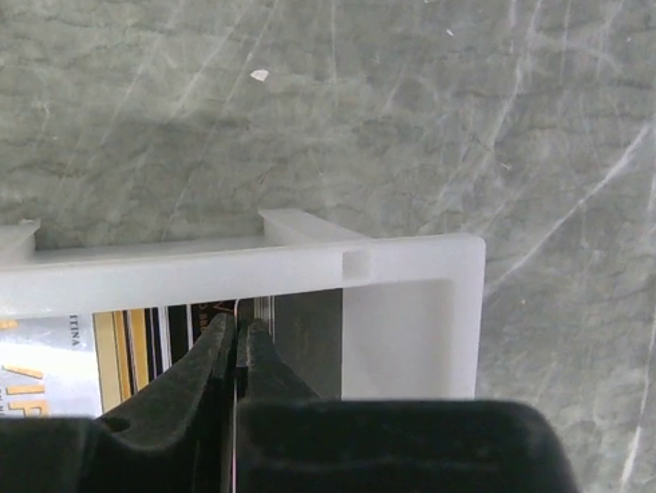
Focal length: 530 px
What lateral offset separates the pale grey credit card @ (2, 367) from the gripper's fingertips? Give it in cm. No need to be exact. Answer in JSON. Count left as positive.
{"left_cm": 8}
